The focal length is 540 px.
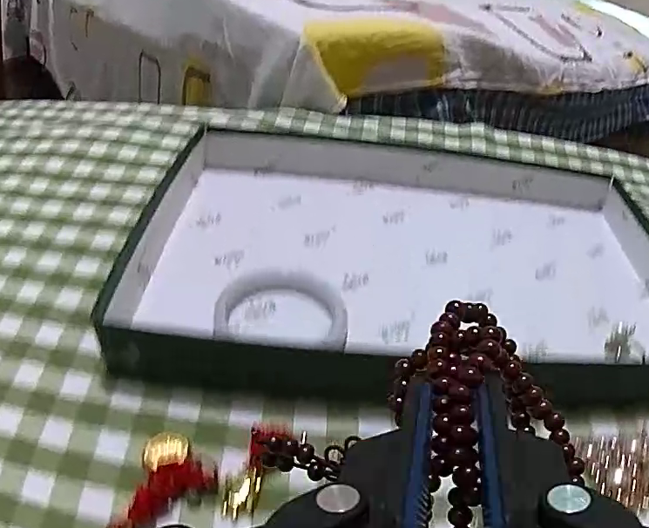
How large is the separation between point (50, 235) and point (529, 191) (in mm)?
361

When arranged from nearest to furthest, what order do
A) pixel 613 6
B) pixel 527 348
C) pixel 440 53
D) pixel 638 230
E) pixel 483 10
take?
pixel 527 348 < pixel 638 230 < pixel 440 53 < pixel 483 10 < pixel 613 6

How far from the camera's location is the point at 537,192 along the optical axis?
40.3cm

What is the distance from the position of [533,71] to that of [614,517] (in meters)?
0.914

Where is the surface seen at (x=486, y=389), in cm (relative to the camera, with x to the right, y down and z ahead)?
(3.5, 2.8, 11.2)

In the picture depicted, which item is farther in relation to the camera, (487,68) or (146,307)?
(487,68)

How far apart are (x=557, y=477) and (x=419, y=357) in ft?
0.191

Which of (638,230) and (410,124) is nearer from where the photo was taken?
(638,230)

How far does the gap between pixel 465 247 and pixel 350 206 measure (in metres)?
0.087

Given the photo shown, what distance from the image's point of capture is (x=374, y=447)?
9.7 cm

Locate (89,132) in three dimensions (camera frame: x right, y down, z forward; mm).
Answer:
(-219, -115, 446)

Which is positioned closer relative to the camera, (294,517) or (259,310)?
(294,517)

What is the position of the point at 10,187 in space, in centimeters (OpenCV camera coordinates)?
(-25.8, -5.8, 37.5)

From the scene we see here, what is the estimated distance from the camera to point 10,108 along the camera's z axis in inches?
22.37

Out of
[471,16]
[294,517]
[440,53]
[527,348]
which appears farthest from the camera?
[471,16]

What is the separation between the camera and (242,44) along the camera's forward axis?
634 millimetres

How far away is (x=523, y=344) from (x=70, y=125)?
0.429 m

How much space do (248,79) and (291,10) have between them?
0.352 feet

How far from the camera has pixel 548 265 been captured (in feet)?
1.127

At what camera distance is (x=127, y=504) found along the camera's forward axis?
0.194m

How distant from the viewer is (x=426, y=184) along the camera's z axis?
407 millimetres

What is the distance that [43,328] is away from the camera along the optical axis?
26.6 cm

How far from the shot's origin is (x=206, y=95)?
728 millimetres
